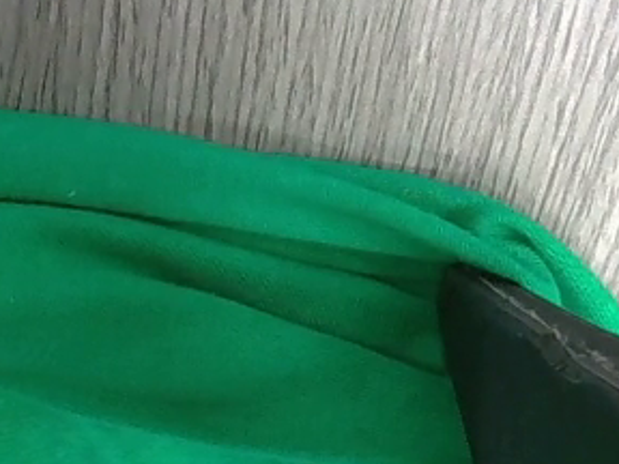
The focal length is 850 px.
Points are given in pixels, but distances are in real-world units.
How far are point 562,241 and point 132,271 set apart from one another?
0.075 m

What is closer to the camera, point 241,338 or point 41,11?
point 41,11

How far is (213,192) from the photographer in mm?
135

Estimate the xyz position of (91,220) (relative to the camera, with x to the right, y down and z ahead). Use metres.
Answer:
(-0.035, -0.002, 0.134)

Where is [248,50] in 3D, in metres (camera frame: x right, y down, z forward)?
(-0.010, -0.029, 0.132)

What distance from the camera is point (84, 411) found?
14.7 centimetres

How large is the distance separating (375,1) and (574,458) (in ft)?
0.232

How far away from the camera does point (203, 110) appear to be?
0.136 metres

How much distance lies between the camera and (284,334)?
14.7 cm

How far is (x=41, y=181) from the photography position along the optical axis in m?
0.131

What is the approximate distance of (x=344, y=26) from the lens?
0.132 m

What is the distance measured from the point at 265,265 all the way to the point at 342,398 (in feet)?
0.094

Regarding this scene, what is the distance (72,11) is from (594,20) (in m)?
0.082

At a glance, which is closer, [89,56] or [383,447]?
[89,56]

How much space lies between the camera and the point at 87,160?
0.429 feet

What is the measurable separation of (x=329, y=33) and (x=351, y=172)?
0.076ft

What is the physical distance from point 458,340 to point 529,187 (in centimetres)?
2.9

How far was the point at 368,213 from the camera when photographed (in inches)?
5.47

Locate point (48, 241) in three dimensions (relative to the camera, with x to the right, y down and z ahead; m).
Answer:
(-0.042, 0.002, 0.134)

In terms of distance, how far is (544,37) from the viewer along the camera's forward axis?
136 mm
